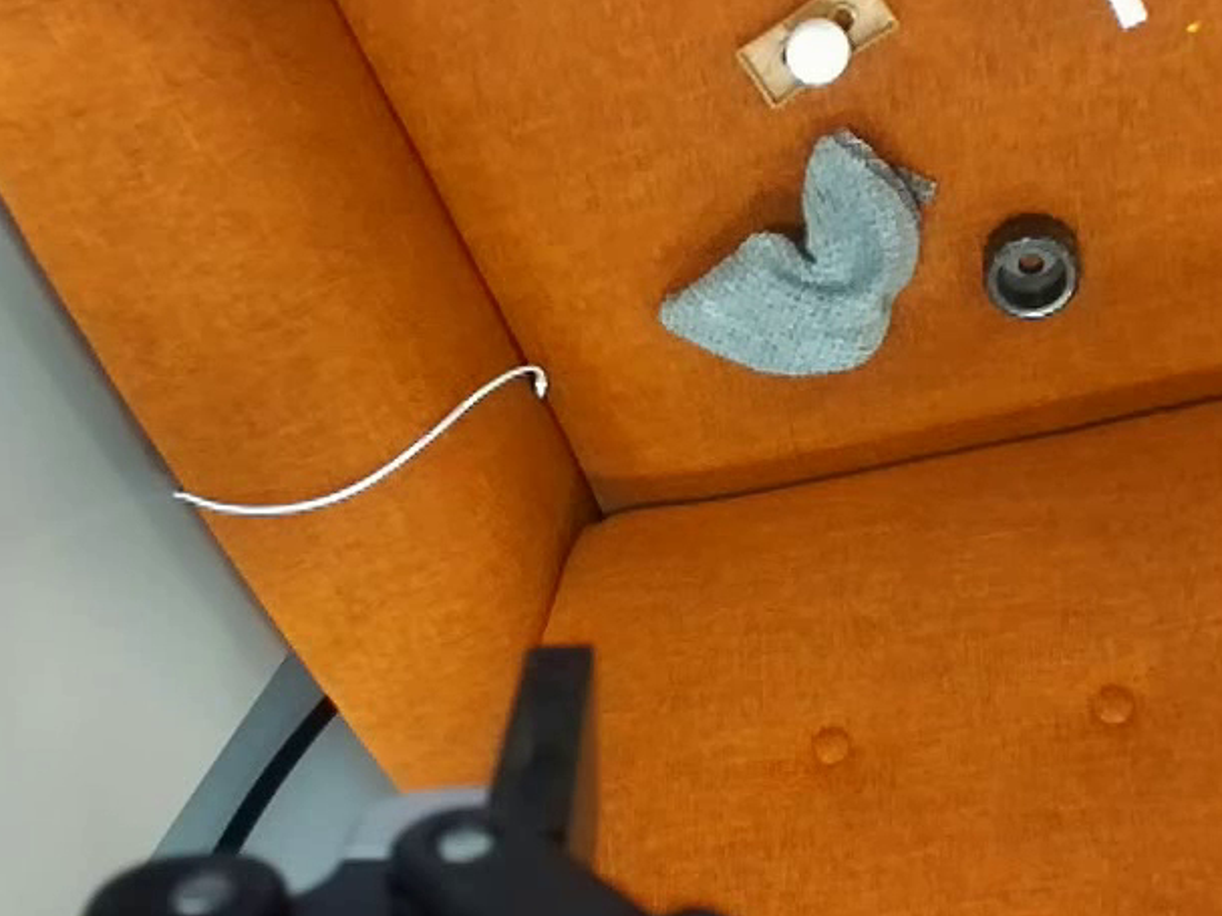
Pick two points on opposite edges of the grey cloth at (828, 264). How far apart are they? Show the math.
Real size ~ 16.6 cm
Opposite edges: (735, 361), (916, 175)
Apparent size = sqrt((916 - 735)**2 + (361 - 175)**2) = 260 px
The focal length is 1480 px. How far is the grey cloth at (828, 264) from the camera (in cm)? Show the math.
Distance from the camera = focal length * real size / apparent size = 1480 * 16.6 / 260 = 94.5 cm
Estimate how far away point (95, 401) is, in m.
1.04
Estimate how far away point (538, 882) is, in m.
0.11
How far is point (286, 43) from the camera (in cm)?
91.9
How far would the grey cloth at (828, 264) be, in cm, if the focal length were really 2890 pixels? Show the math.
Distance from the camera = focal length * real size / apparent size = 2890 * 16.6 / 260 = 184.5 cm
